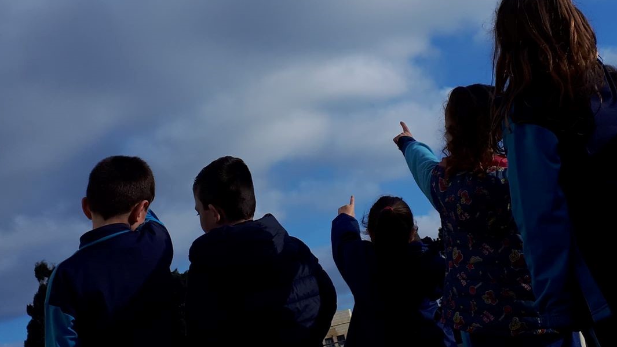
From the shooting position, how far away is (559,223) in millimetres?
2384

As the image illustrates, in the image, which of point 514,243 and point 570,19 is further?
point 514,243

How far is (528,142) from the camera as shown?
2.46 metres

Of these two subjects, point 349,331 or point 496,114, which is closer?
point 496,114

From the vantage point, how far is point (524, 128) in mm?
2477

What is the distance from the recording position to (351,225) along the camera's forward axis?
4747 millimetres

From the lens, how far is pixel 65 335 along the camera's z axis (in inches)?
133

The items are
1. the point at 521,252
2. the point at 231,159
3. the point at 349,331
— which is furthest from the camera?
the point at 349,331

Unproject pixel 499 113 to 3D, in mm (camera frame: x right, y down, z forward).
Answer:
(643, -201, 2604)

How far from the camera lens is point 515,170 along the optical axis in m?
2.50

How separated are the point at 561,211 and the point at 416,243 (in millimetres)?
2290

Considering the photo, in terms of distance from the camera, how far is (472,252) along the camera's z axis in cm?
339

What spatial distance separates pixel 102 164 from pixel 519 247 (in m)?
2.04

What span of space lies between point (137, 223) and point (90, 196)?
261mm

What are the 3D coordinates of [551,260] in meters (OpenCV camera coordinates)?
(0.74, 0.26, 2.38)

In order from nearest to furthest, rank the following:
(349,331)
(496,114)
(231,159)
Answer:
(496,114)
(231,159)
(349,331)

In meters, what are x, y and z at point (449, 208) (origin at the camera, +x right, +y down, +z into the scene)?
(0.63, 0.15, 3.47)

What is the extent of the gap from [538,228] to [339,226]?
7.98ft

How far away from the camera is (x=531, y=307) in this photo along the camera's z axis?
10.3 feet

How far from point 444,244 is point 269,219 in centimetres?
87

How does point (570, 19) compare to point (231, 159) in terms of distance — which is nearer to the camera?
point (570, 19)

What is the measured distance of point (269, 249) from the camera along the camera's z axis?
12.4 feet
